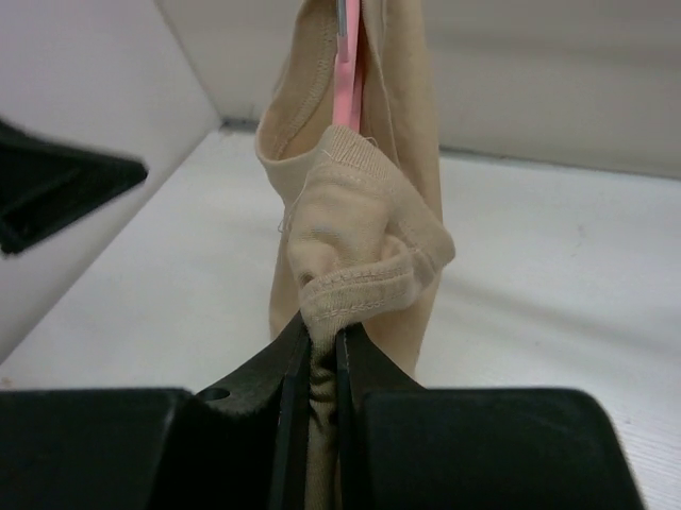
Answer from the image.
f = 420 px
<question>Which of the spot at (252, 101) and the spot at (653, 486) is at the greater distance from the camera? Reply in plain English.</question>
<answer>The spot at (252, 101) is further.</answer>
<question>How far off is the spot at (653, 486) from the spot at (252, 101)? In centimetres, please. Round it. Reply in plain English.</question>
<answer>It comes to 96 centimetres.</answer>
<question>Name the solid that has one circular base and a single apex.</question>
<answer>A cone</answer>
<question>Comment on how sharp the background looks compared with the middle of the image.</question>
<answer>The background is blurry, while the middle of the image is noticeably sharper.</answer>
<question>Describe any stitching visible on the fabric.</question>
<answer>Lines of stitching run along the hemmed edges of the fabric.</answer>
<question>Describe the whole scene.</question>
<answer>A black gripper at the bottom of the view holds a piece of beige fabric that hangs in front of it. A pink strip meets the fabric from above, and a dark object pokes in from the left. Behind them are a plain white surface and pale walls.</answer>
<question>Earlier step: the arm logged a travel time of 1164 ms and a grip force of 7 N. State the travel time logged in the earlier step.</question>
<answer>1164 ms</answer>
